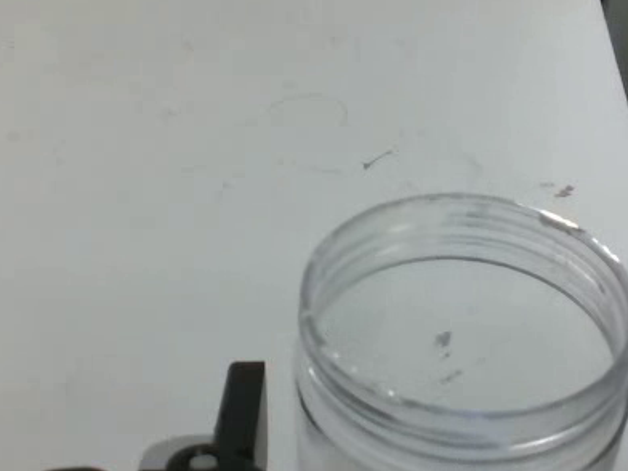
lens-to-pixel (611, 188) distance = 0.506m
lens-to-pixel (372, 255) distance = 0.194m
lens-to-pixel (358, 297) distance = 0.193m
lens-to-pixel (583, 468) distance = 0.168m
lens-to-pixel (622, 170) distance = 0.517m
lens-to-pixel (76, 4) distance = 0.690m
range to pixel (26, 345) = 0.423m
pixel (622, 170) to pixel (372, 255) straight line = 0.359m
